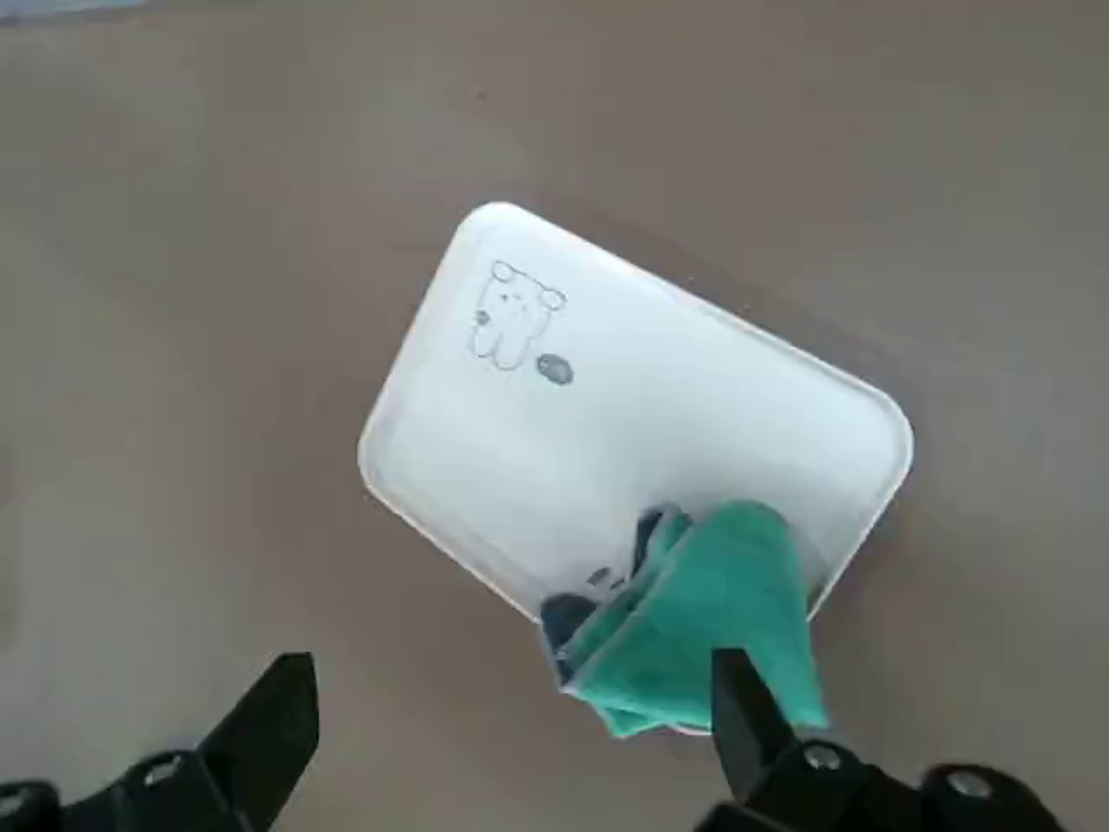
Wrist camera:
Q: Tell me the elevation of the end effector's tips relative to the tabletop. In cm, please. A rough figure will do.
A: 25 cm
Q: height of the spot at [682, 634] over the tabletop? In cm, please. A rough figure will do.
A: 4 cm
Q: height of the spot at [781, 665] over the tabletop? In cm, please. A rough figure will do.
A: 5 cm
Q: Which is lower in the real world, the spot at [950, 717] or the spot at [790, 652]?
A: the spot at [950, 717]
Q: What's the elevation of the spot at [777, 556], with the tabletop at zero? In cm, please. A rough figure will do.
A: 3 cm
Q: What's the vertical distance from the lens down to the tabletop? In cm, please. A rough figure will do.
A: 39 cm
